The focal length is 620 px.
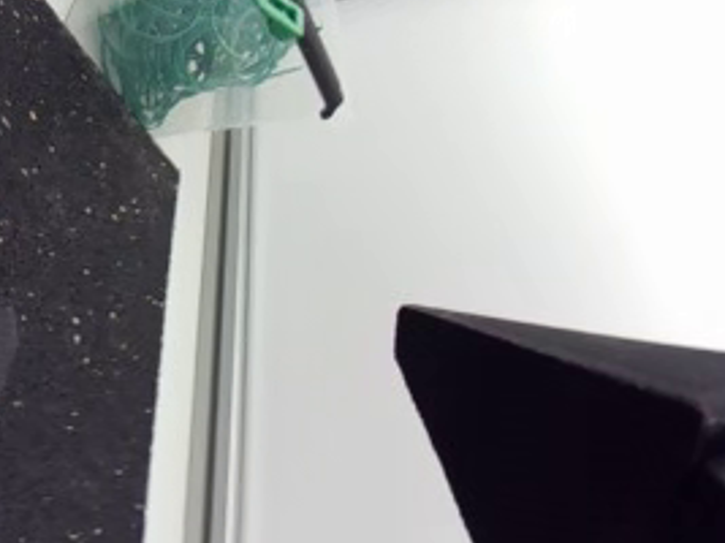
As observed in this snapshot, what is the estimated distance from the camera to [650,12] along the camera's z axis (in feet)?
2.144

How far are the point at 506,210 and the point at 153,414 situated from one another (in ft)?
1.209

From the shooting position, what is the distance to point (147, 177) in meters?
0.470

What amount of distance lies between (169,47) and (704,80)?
1.837 ft

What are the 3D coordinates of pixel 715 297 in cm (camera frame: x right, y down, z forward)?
(31.9, 3.7, 49.0)

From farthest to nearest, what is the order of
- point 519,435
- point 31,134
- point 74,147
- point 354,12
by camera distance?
point 354,12
point 74,147
point 31,134
point 519,435

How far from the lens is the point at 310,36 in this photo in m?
0.390

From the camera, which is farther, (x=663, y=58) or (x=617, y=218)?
(x=663, y=58)

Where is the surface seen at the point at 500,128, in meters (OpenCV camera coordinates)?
(0.150, -0.144, 0.633)

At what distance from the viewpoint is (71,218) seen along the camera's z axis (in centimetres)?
35.9

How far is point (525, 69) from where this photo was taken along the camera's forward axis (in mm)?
662

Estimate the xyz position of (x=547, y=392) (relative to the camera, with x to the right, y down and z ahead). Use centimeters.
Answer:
(2.2, 1.4, 6.9)

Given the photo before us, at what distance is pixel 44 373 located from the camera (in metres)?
0.312

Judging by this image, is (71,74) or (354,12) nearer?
(71,74)

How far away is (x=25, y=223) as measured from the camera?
0.312 m

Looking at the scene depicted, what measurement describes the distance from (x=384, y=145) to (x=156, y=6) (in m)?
0.326

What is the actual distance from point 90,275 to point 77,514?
0.511 feet

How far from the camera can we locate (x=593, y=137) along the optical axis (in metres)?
0.599

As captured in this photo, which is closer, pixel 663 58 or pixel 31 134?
pixel 31 134

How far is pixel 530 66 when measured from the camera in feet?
2.174

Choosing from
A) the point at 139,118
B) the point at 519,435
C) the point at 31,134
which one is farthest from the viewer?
the point at 139,118

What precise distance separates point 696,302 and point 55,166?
0.522m

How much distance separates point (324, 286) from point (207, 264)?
0.376ft
